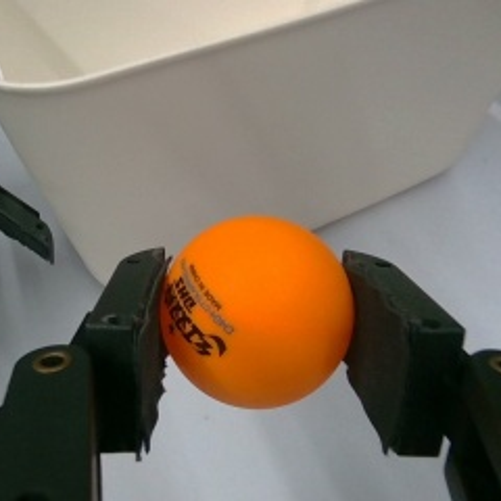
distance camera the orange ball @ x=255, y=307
Roughly 7 centimeters.

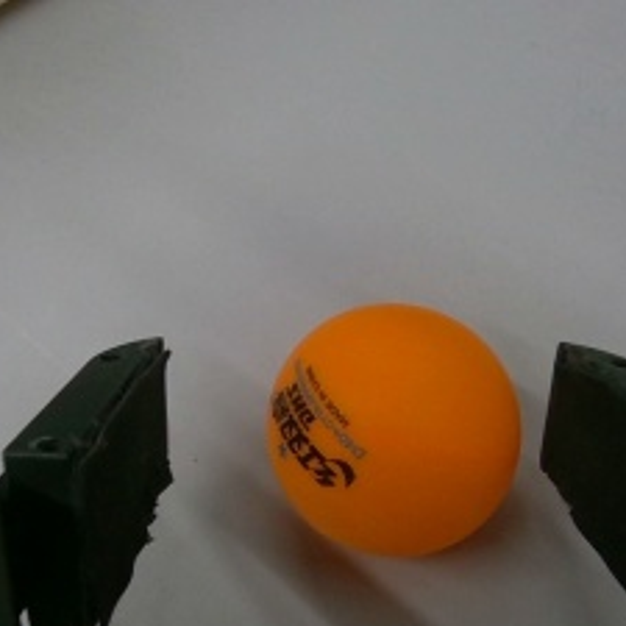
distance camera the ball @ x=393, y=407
Roughly 8 centimeters.

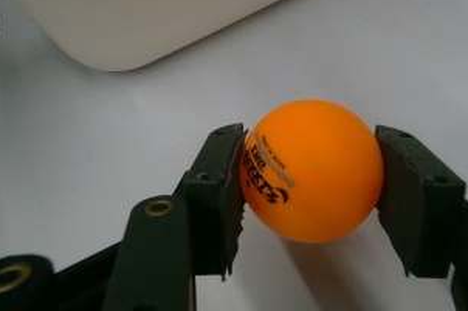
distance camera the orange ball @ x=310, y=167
Roughly 7 centimeters.

